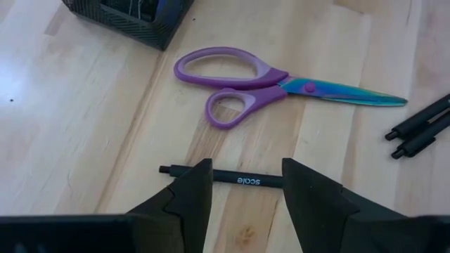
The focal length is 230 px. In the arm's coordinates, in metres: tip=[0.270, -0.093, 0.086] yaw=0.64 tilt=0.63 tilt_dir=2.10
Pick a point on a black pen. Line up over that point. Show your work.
Black pen: at (225, 178)
Where the gripper would land: (230, 179)
Gap right in the picture ≈ -0.004 m
Gap up in the picture ≈ 0.001 m
Picture right, in the arm's axes = (cos(yaw), sin(yaw)) = (cos(0.64), sin(0.64)) = (0.802, 0.597)
Picture up, in the arm's axes = (-sin(yaw), cos(yaw)) = (-0.597, 0.802)
Move = gap right * picture right + gap up * picture up = -0.004 * (0.802, 0.597) + 0.001 * (-0.597, 0.802) = (-0.004, -0.002) m
Target = tip + move = (0.270, -0.093) + (-0.004, -0.002) = (0.266, -0.095) m
Distance to move = sqrt((-0.004)^2 + (-0.002)^2) = 0.004 m
Already lined up (within 0.02 m)? 0.004 < 0.02, so yes
